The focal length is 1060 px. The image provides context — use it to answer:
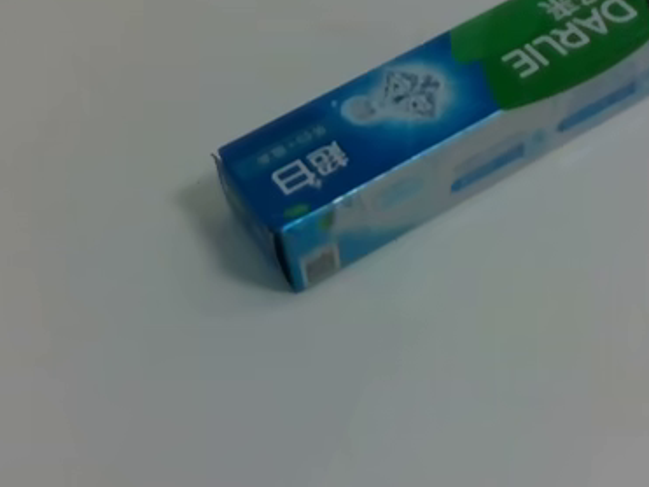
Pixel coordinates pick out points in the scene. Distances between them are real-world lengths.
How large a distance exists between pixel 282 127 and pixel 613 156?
0.153m

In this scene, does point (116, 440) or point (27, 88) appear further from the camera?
point (27, 88)

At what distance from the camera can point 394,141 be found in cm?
43.5

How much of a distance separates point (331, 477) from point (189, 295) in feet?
0.346

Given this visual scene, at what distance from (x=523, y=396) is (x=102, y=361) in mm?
170

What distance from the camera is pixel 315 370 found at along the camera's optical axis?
0.424 metres

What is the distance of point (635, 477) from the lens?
1.259 ft

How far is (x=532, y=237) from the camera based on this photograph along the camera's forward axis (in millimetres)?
455

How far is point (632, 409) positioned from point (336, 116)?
0.168 meters

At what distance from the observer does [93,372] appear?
0.433 metres

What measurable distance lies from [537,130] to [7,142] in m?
0.251

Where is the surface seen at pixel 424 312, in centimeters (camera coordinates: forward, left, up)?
(43.7, -4.1, -2.9)

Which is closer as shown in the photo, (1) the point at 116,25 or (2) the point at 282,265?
(2) the point at 282,265

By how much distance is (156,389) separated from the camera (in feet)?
1.395

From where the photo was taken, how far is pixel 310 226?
418 mm

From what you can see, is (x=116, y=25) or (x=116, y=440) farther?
(x=116, y=25)

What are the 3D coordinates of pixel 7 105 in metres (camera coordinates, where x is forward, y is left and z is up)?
(0.534, 0.156, 0.068)

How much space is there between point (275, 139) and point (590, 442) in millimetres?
175

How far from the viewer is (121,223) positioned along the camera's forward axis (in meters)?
0.482

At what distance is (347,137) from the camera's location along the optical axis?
17.27 inches

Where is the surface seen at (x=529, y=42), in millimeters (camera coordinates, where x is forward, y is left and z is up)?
(463, -90, 88)
